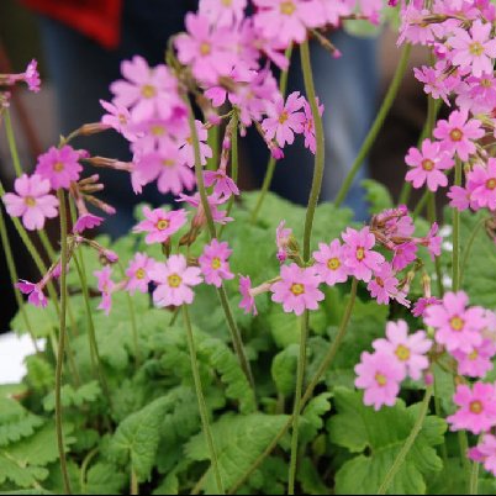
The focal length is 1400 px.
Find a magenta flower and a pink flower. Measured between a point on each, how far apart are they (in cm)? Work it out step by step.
Magenta flower: at (405, 348), depth ≈ 54.7 cm
Pink flower: at (379, 379), depth ≈ 54.9 cm
Offset in the image plane ≈ 1.6 cm
Depth offset = 54.9 − 54.7 = 0.2 cm
Distance = √(offset in the image plane² + depth offset²) = √(1.6² + 0.2²) = 1.6 cm
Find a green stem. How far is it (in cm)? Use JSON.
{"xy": [62, 344], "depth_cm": 67.5}
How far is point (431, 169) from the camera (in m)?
0.623
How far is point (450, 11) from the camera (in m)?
0.613
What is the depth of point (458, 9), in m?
0.615
